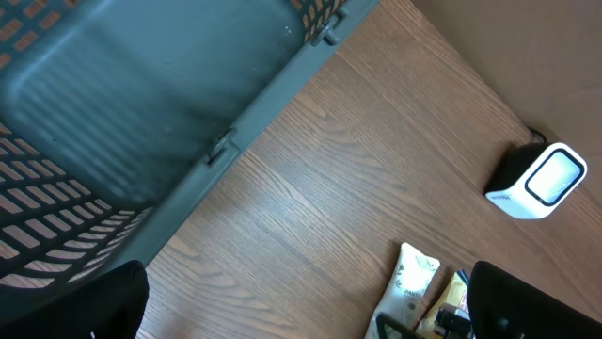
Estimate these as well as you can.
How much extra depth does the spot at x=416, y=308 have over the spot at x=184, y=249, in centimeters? approximately 8.2 cm
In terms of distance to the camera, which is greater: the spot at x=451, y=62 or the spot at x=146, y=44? the spot at x=451, y=62
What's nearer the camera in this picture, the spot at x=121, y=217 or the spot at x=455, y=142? the spot at x=121, y=217
